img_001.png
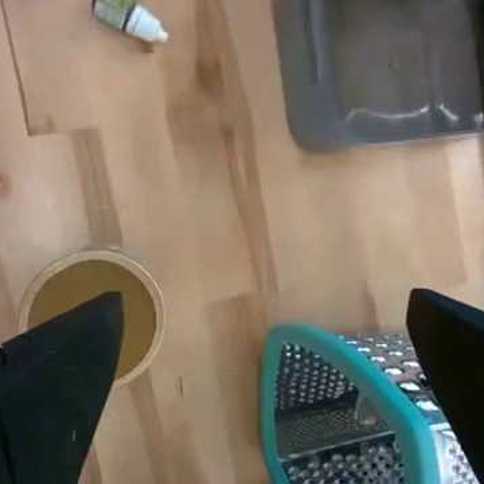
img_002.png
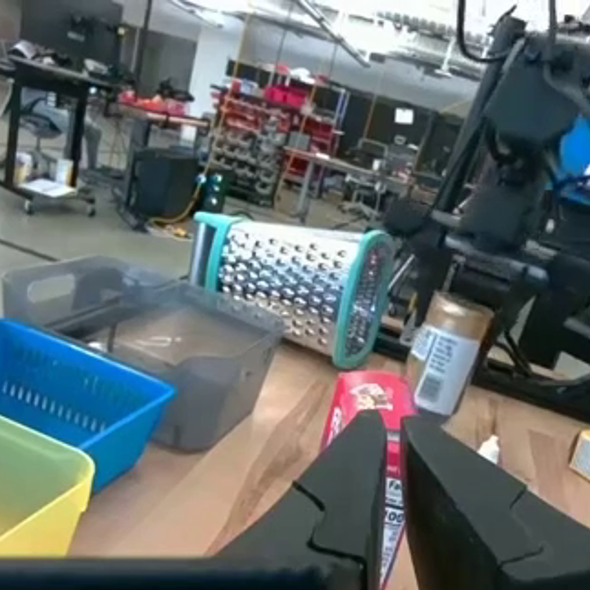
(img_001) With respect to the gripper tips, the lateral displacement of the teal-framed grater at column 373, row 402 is 5 centimetres right.
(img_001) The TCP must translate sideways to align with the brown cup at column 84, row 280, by 7 centimetres left.
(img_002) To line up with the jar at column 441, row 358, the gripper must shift right.
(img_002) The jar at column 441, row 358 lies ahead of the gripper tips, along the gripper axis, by 38 centimetres.
